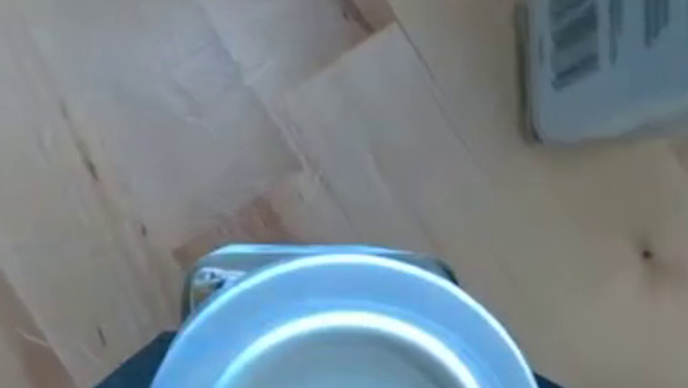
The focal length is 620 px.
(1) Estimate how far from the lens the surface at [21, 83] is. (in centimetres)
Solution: Approx. 16.6 cm
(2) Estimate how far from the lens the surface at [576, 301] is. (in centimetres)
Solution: Approx. 17.9 cm
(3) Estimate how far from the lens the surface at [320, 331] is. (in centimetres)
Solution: Approx. 6.3 cm
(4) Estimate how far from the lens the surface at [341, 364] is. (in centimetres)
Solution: Approx. 6.4 cm
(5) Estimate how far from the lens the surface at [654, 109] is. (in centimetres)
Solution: Approx. 12.9 cm
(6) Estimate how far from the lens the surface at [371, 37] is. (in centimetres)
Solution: Approx. 17.6 cm
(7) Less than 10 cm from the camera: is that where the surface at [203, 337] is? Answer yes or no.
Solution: Yes
